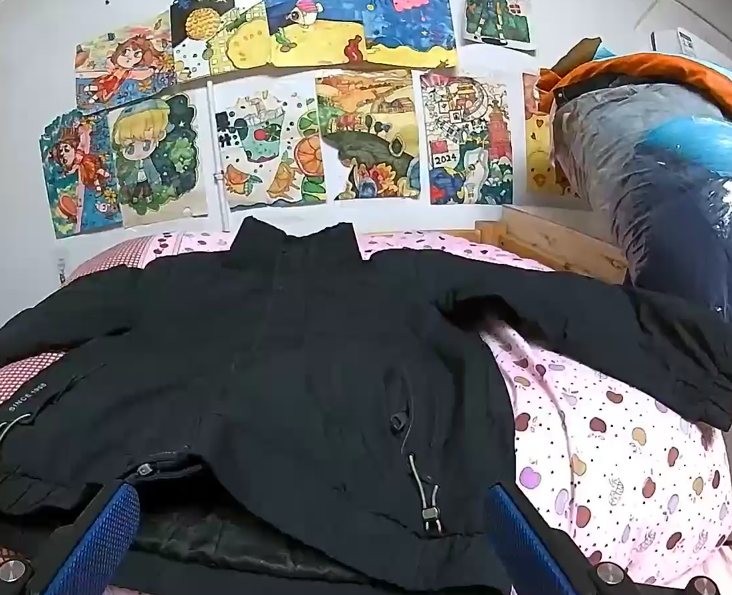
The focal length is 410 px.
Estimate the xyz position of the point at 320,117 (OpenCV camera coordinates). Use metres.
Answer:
(-0.103, -0.467, 0.979)

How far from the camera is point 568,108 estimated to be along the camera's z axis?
0.61 metres

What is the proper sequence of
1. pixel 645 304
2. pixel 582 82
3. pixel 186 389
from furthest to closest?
pixel 582 82
pixel 645 304
pixel 186 389

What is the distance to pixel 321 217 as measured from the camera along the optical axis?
1064mm

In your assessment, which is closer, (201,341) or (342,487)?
(342,487)

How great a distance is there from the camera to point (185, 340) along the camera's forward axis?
47.1 cm

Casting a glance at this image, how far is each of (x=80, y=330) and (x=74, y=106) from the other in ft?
2.63

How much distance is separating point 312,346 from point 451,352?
15.5 centimetres

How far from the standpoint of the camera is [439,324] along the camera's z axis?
0.51 metres

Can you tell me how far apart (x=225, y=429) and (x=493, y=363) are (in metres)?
0.27

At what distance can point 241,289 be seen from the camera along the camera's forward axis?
0.64m

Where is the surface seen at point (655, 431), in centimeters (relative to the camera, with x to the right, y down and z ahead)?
(28.0, 11.0, 30.1)

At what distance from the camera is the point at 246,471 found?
0.20 meters

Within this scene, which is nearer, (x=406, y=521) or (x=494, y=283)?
(x=406, y=521)

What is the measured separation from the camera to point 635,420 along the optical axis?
31.2 cm

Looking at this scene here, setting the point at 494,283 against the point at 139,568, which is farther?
the point at 494,283

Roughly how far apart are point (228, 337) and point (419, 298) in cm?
27.1

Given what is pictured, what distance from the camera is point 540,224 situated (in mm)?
900

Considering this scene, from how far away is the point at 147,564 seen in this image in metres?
0.19

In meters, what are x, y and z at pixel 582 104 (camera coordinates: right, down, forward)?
(0.369, -0.334, 0.565)

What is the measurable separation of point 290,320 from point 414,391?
241 millimetres

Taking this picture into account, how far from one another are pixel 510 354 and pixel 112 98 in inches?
43.53

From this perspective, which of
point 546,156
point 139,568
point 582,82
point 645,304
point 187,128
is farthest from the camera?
point 546,156
